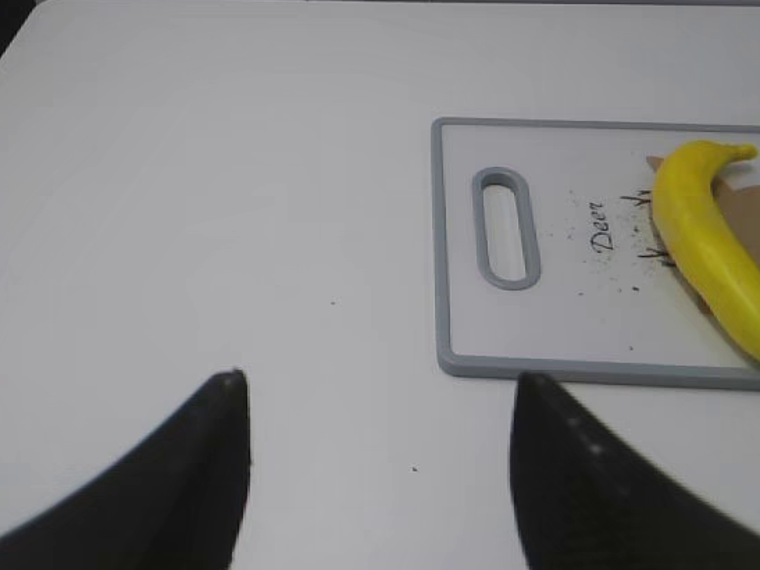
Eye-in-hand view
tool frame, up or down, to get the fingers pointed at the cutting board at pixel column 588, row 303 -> down
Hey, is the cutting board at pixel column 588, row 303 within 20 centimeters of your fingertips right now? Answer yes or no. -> no
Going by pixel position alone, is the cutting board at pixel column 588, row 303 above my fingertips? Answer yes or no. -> yes
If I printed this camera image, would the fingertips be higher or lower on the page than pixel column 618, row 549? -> higher
